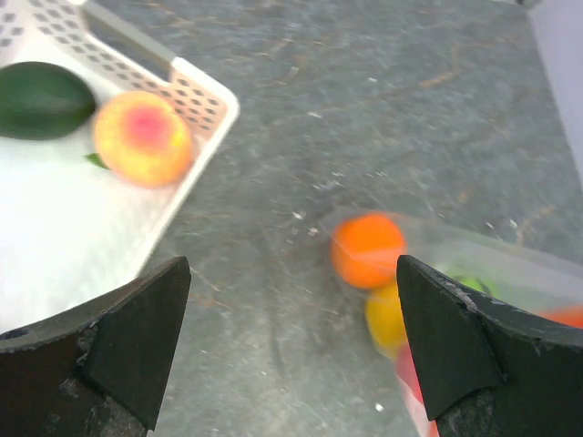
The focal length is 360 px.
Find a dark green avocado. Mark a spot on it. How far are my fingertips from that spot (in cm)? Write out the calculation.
Where the fingertips would meet: at (291, 263), depth ≈ 14.9 cm
Dark green avocado: at (41, 101), depth ≈ 27.6 cm
Ahead = object depth − fingertip depth = 27.6 − 14.9 = 12.7 cm
Right of the fingertips ≈ -19.8 cm
Down from the fingertips ≈ -11.1 cm
Straight-line distance = √(ahead² + right² + down²) = √(12.7² + (-19.8)² + (-11.1)²) = 26.0 cm
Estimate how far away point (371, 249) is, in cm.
34.5
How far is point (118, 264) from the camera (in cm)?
31.8
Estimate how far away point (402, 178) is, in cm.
45.4
